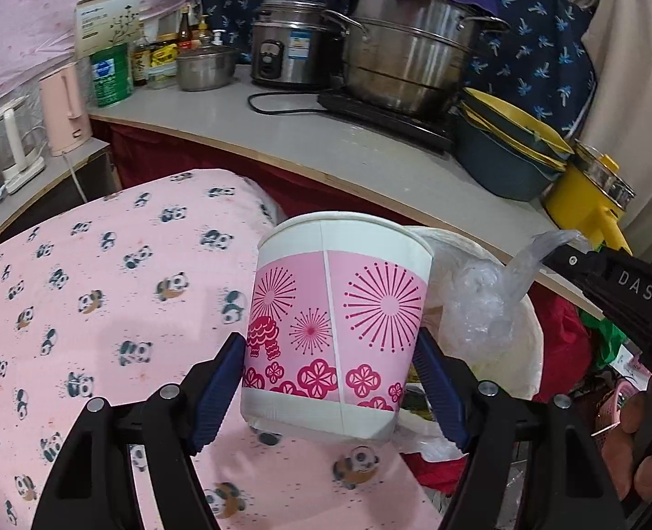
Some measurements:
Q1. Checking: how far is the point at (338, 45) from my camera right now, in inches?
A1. 23.0 in

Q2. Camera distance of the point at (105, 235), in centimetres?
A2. 28.1 cm

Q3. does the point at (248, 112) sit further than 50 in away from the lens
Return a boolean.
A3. false

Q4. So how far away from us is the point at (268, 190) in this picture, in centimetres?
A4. 46.1 cm

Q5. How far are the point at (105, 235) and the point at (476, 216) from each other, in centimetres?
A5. 50.9 cm

